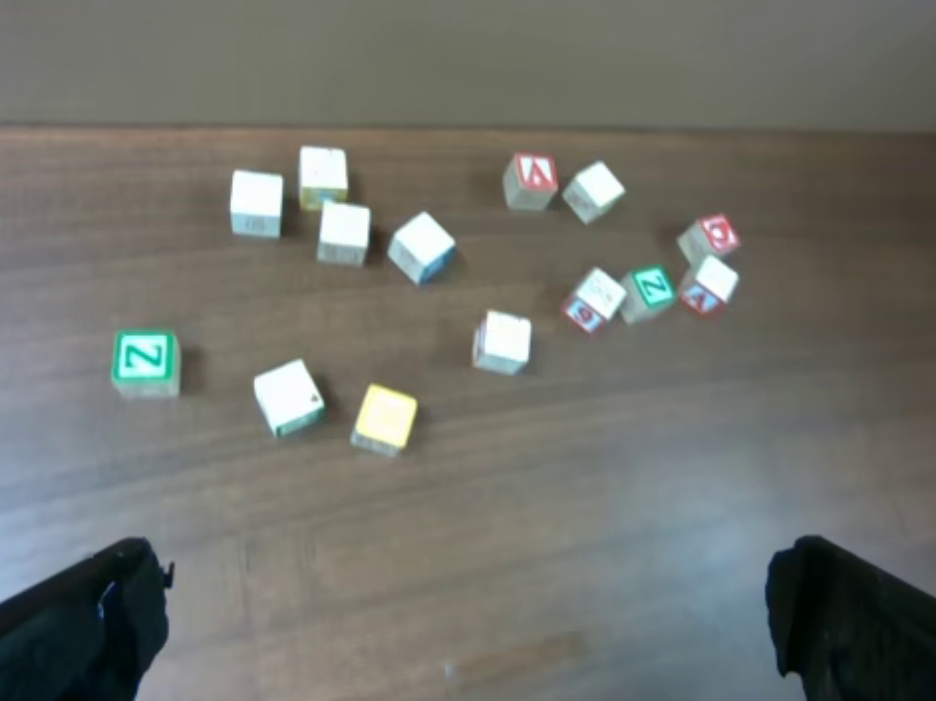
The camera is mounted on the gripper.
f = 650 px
Measured against the pale cube seen at column 424, row 247, the cream cube seen at column 597, row 191 falls to the right in the image.
Given the yellow-faced cube seen at column 388, row 410 and the plain cube seen at column 257, row 185, the object closer to the gripper's fingertips is the yellow-faced cube.
The answer for where the cream cube seen at column 597, row 191 is vertically in the image relative to the yellow-faced cube seen at column 388, row 410 is up.
The yellow-faced cube seen at column 388, row 410 is the target; the vertical direction the pale cube seen at column 424, row 247 needs to travel in the image is down.
